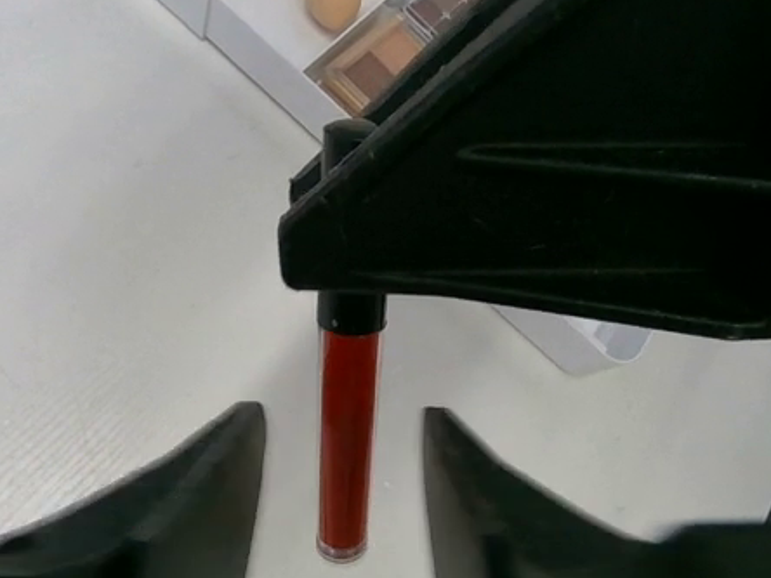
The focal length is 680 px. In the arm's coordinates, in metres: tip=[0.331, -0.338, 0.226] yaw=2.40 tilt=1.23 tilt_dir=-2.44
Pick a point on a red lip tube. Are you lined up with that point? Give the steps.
Red lip tube: at (348, 453)
Where the gripper would land if lowered vertically: (343, 419)
Error right in the image ~ -0.002 m
Error up in the image ~ -0.008 m
Image right, in the arm's axes = (cos(yaw), sin(yaw)) = (cos(2.40), sin(2.40)) = (-0.737, 0.675)
Image up, in the arm's axes = (-sin(yaw), cos(yaw)) = (-0.675, -0.737)
Move = error right * image right + error up * image up = -0.002 * (-0.737, 0.675) + (-0.008) * (-0.675, -0.737) = (0.007, 0.005) m
Target = tip + move = (0.331, -0.338) + (0.007, 0.005) = (0.338, -0.333) m
Length of the move = sqrt(0.007**2 + 0.005**2) = 0.009 m
Lined up (within 0.02 m)? 0.009 < 0.02, so yes
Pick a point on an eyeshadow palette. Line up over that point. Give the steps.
Eyeshadow palette: at (419, 28)
Where the gripper would land if lowered vertically: (343, 419)
Error right in the image ~ 0.100 m
Error up in the image ~ 0.292 m
Image right, in the arm's axes = (cos(yaw), sin(yaw)) = (cos(2.40), sin(2.40)) = (-0.737, 0.675)
Image up, in the arm's axes = (-sin(yaw), cos(yaw)) = (-0.675, -0.737)
Move = error right * image right + error up * image up = 0.100 * (-0.737, 0.675) + 0.292 * (-0.675, -0.737) = (-0.271, -0.148) m
Target = tip + move = (0.331, -0.338) + (-0.271, -0.148) = (0.060, -0.486) m
Length of the move = sqrt((-0.271)**2 + (-0.148)**2) = 0.309 m
Lined up already (within 0.02 m)? 0.309 >= 0.02, so no
